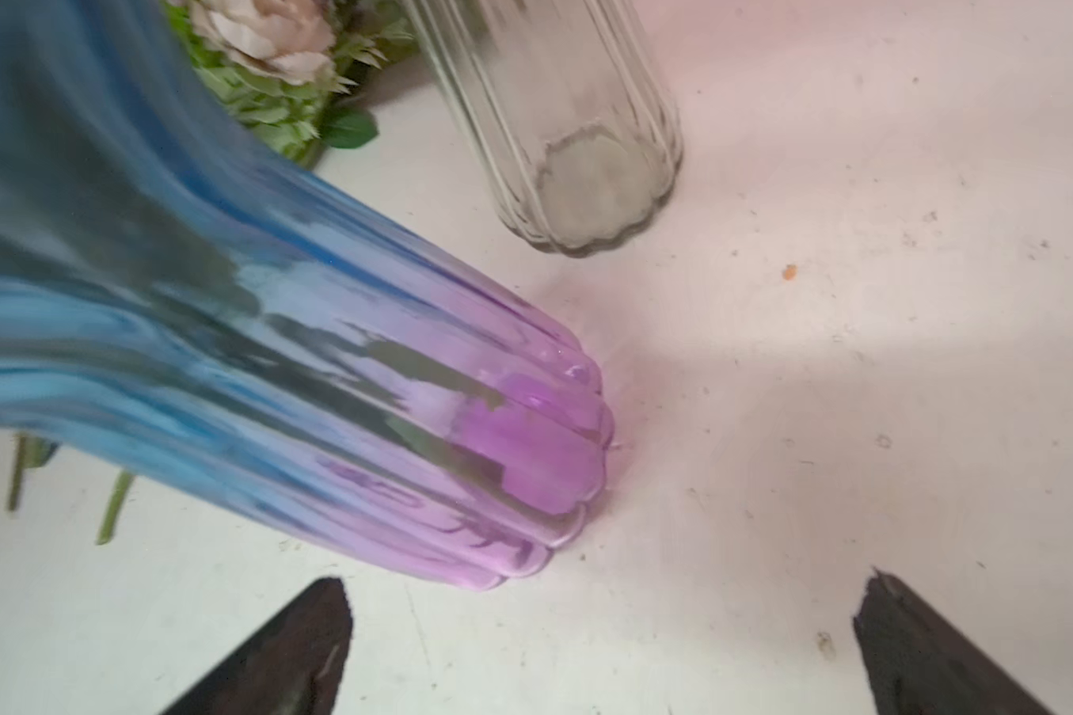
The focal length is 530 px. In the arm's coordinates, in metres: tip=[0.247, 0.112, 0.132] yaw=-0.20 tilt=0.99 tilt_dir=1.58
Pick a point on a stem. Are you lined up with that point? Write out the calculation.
Stem: at (108, 536)
Spot straight below the gripper: (695, 605)
Gap right in the image ≈ -0.325 m
Gap up in the image ≈ 0.033 m
Image right, in the arm's axes = (cos(yaw), sin(yaw)) = (cos(-0.20), sin(-0.20)) = (0.980, -0.199)
Image up, in the arm's axes = (-sin(yaw), cos(yaw)) = (0.199, 0.980)
Move = gap right × image right + gap up × image up = -0.325 × (0.980, -0.199) + 0.033 × (0.199, 0.980) = (-0.312, 0.097) m
Target = tip + move = (0.247, 0.112) + (-0.312, 0.097) = (-0.065, 0.209) m
Length of the move = √((-0.312)² + 0.097²) = 0.327 m
Lined up (within 0.02 m)? 0.327 ≥ 0.02, so no
